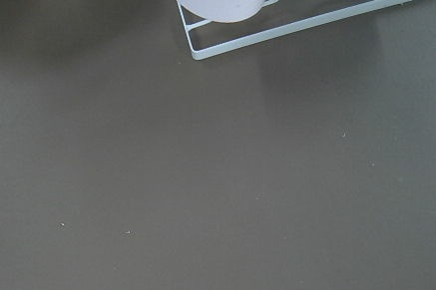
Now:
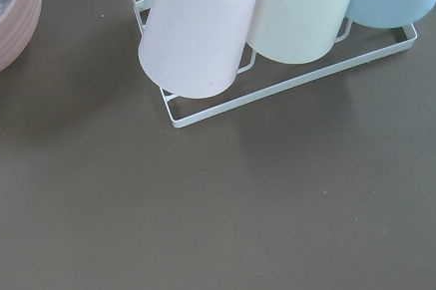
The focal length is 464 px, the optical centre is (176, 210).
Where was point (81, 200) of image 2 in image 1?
[93, 128]
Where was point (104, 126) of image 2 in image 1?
[120, 53]
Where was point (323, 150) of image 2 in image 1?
[346, 93]
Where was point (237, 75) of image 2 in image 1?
[263, 7]
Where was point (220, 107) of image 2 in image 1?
[243, 40]
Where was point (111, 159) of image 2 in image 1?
[126, 88]
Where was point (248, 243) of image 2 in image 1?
[261, 183]
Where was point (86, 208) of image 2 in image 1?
[97, 137]
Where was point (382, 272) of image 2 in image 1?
[394, 220]
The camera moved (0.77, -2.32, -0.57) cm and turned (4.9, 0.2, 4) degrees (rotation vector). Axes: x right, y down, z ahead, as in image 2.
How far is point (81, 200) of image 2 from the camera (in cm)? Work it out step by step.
In image 1: (93, 128)
Lens distortion: small
With the camera's turn undone = (93, 128) rotated by (-4.9, -0.2, -4) degrees = (88, 174)
Parallax in y = 174 − 200 = -26 px
Pixels from centre = 174 − 210 = -36 px
Depth = (focal length × move down − pixels from centre × move ahead) ÷ parallax = (464 × (-2.32) − (-36) × (-0.57)) ÷ (-26) = (-1076.48 − 20.52) ÷ (-26) = -1097 ÷ (-26) = 42.2 cm
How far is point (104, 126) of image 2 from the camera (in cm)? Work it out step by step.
In image 1: (120, 53)
Lens distortion: small
With the camera's turn undone = (120, 53) rotated by (-4.9, -0.2, -4) degrees = (111, 100)
Parallax in y = 100 − 126 = -26 px
Pixels from centre = 100 − 210 = -110 px
Depth = (focal length × move down − pixels from centre × move ahead) ÷ parallax = (464 × (-2.32) − (-110) × (-0.57)) ÷ (-26) = (-1076.48 − 62.7) ÷ (-26) = -1139.18 ÷ (-26) = 43.8 cm
